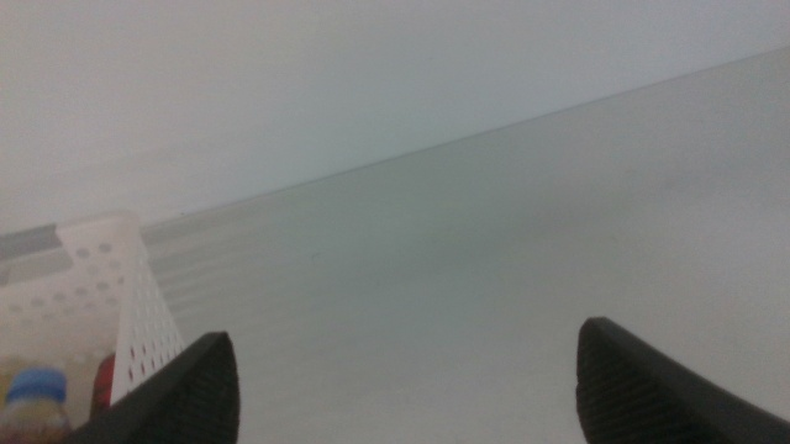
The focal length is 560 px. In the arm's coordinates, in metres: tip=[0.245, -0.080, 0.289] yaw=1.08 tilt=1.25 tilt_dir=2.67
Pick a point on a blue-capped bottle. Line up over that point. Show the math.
Blue-capped bottle: pixel (35, 394)
Going straight down, the gripper lands: below the image
Offset right in the image ~ -0.238 m
Offset up in the image ~ 0.128 m
Image right, in the arm's axes = (cos(yaw), sin(yaw)) = (cos(1.08), sin(1.08)) = (0.471, 0.882)
Image up, in the arm's axes = (-sin(yaw), cos(yaw)) = (-0.882, 0.471)
Move = offset right * image right + offset up * image up = -0.238 * (0.471, 0.882) + 0.128 * (-0.882, 0.471) = (-0.225, -0.150) m
New position = tip + move = (0.245, -0.080) + (-0.225, -0.150) = (0.020, -0.230) m
Distance to move = sqrt((-0.225)**2 + (-0.150)**2) = 0.270 m
Lined up before the move (within 0.02 m)? 0.270 >= 0.02, so no
